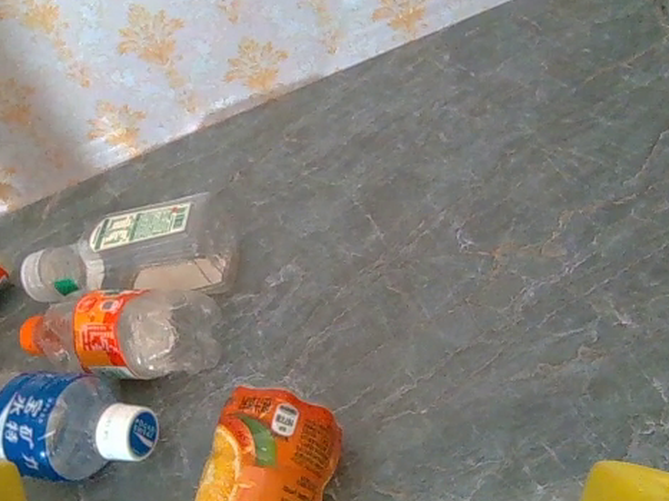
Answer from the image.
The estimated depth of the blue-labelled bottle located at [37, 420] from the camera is 29 cm.
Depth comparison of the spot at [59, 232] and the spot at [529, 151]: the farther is the spot at [59, 232].
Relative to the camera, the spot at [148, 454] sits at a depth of 31 cm.
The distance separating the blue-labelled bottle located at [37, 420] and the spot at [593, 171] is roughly 37 cm.
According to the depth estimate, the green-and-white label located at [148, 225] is 38 cm from the camera.
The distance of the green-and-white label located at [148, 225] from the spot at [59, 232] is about 18 cm.
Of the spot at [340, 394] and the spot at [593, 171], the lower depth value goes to the spot at [340, 394].
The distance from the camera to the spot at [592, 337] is 31 cm.
